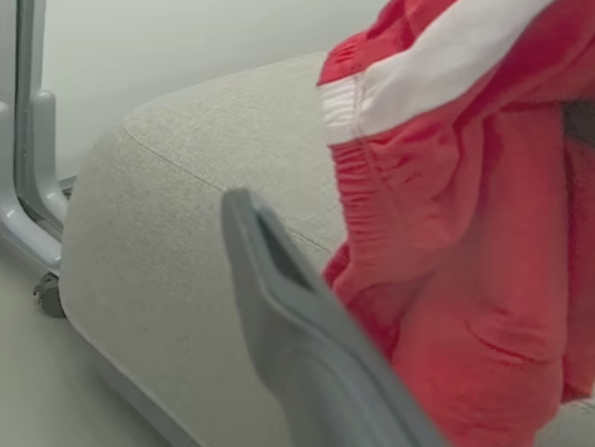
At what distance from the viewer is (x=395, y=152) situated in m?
0.18

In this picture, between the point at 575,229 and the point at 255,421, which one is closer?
the point at 575,229

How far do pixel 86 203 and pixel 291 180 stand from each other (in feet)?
0.67

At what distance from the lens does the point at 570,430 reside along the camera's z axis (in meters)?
0.38

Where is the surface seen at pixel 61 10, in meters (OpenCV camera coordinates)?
(-0.304, -0.282, 0.747)

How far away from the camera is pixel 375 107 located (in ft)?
0.58

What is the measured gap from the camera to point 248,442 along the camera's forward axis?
50.5cm

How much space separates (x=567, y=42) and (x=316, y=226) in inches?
11.53

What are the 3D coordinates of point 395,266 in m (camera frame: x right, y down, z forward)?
(0.029, 0.013, 0.210)

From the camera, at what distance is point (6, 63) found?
71.2 centimetres

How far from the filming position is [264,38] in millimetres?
1182

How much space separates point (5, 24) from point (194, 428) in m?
0.52

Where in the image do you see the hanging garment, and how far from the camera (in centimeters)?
(513, 145), 19.6 centimeters

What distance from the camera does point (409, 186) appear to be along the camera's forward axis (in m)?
0.19

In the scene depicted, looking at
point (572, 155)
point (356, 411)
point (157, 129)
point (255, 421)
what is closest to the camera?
point (356, 411)

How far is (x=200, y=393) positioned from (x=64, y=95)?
0.51m

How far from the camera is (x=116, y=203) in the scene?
1.728 ft

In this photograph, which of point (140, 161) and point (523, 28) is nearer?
point (523, 28)
